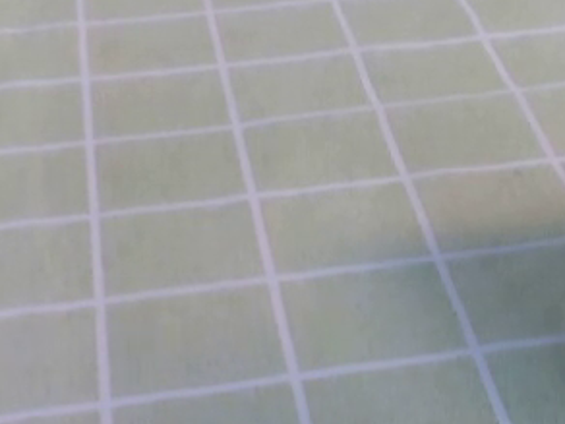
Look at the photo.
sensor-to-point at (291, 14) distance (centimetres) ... 46.3
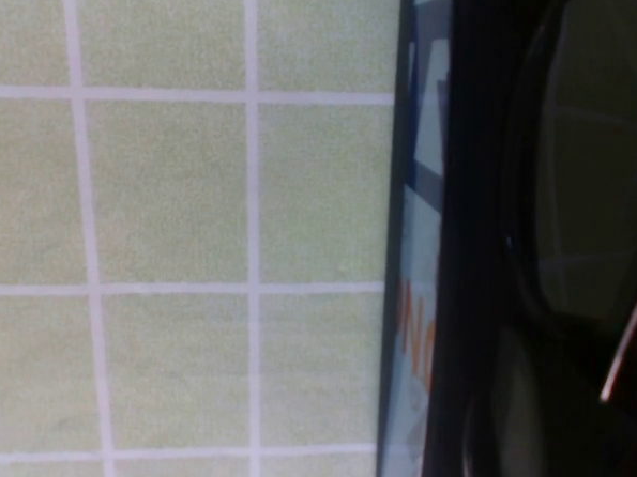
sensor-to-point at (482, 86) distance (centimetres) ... 11.7
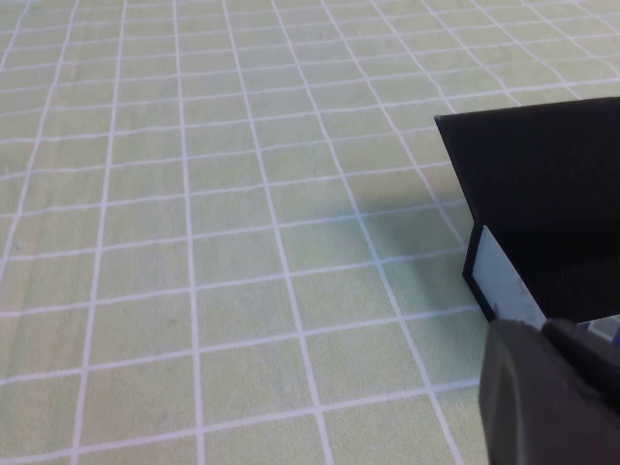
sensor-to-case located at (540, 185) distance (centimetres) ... 26.3
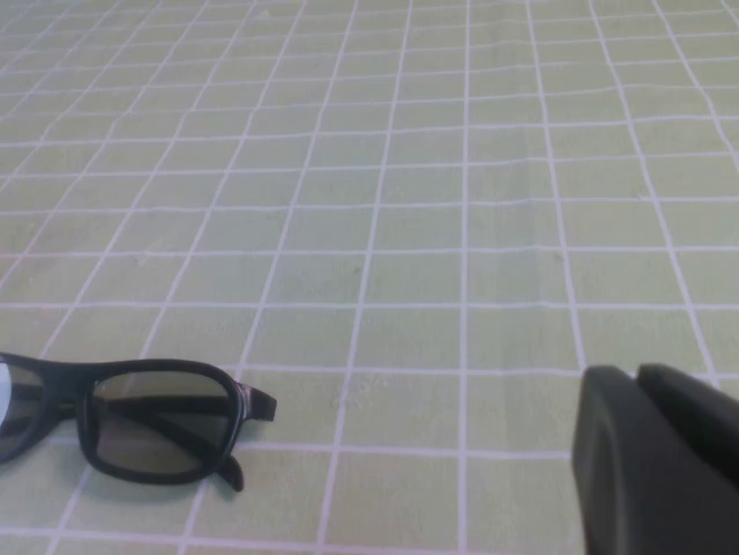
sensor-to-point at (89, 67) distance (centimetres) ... 63.9
